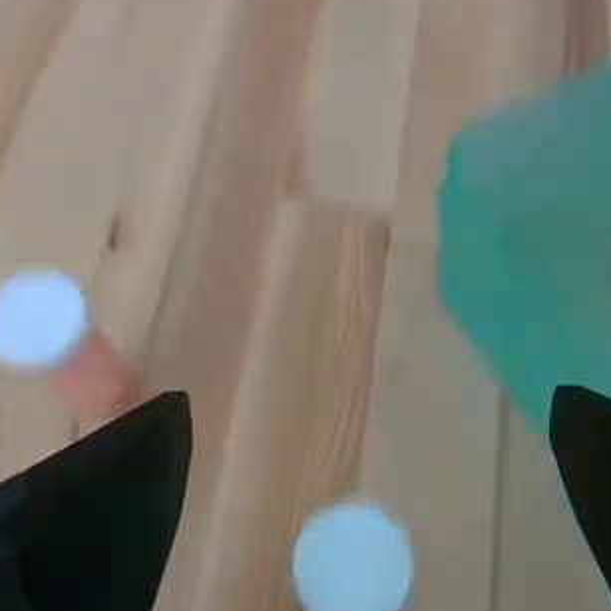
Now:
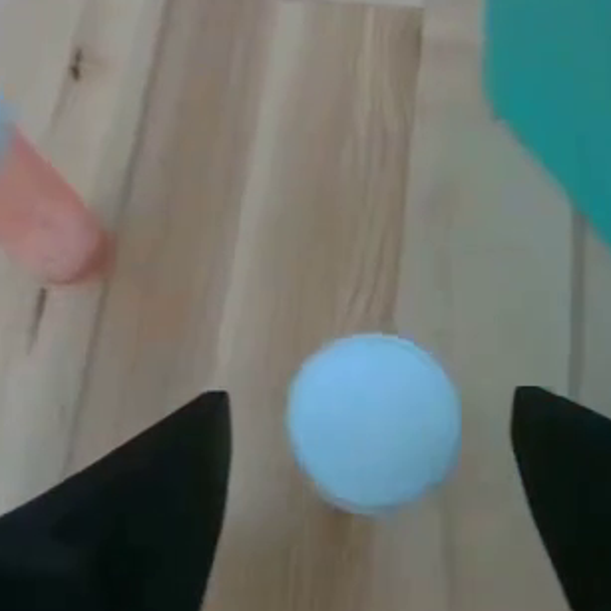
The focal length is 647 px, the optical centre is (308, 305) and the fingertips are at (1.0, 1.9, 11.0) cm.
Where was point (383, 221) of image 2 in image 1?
[355, 384]
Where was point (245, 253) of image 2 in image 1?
[245, 403]
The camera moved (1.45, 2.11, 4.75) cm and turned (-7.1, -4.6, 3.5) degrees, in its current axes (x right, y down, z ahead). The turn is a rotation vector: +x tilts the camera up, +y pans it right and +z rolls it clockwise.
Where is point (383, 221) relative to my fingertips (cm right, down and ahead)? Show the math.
In image 1: (355, 384)
Lens distortion: small
With the camera's turn undone = (355, 384) rotated by (7.1, 4.6, -3.5) degrees = (409, 299)
Parallax in y = 299 - 221 = 78 px
Pixels from centre = 299 - 305 = -6 px
Depth = (focal length * move down - pixels from centre * move ahead) / parallax = (647 * 2.11 - (-6) * 4.75) / 78 = (1365.17 - (-28.5)) / 78 = 1393.67 / 78 = 17.9 cm
Right of the camera = (x - centre x) * depth / focal length = (383 - 308) * 17.9 / 647 = 2.1 cm
Down from the camera = (y - centre y) * depth / focal length = (221 - 305) * 17.9 / 647 = -2.3 cm
From the fingertips = (right, down, depth) - fingertips = (2.1, -2.3, 17.9) - (1.0, 1.9, 11.0) = (1.1, -4.2, 6.9) cm
If I closed now, would that point be between the fingertips? no
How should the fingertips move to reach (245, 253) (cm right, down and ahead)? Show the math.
In image 1: (245, 403)
Lens distortion: small
With the camera's turn undone = (245, 403) rotated by (7.1, 4.6, -3.5) degrees = (301, 324)
Parallax in y = 324 - 253 = 71 px
Pixels from centre = 324 - 305 = 19 px
Depth = (focal length * move down - pixels from centre * move ahead) / parallax = (647 * 2.11 - 19 * 4.75) / 71 = (1365.17 - 90.25) / 71 = 1274.92 / 71 = 18.0 cm
Right of the camera = (x - centre x) * depth / focal length = (245 - 308) * 18.0 / 647 = -1.8 cm
Down from the camera = (y - centre y) * depth / focal length = (253 - 305) * 18.0 / 647 = -1.4 cm
From the fingertips = (right, down, depth) - fingertips = (-1.8, -1.4, 18.0) - (1.0, 1.9, 11.0) = (-2.8, -3.3, 7.0) cm
If I closed now, would that point be between the fingertips? no
